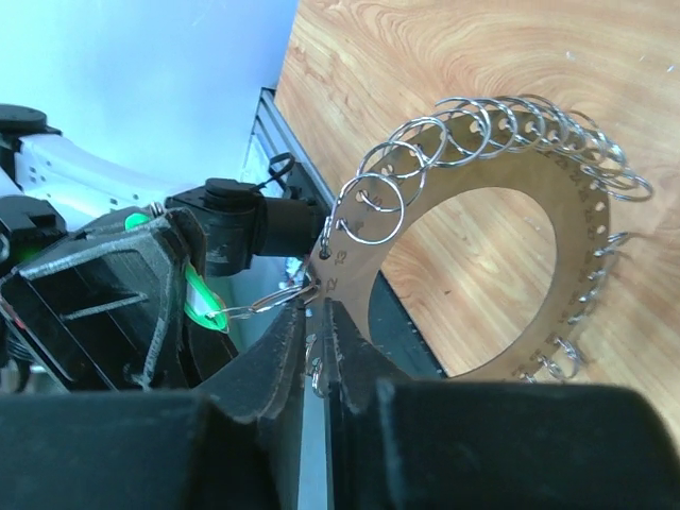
Pixel x=409, y=88 appears at a camera distance of 36 centimeters.
In this image, the depth of pixel x=384, y=136 is roughly 39 centimeters.
In camera coordinates, pixel x=183, y=210 has a depth of 14 centimeters.
The depth of pixel x=329, y=50 is 49 centimeters.
Of pixel x=347, y=236 and pixel x=45, y=237, the camera is closer to pixel x=347, y=236.
Judging by eye, pixel x=452, y=353 is 31 centimeters from the camera.
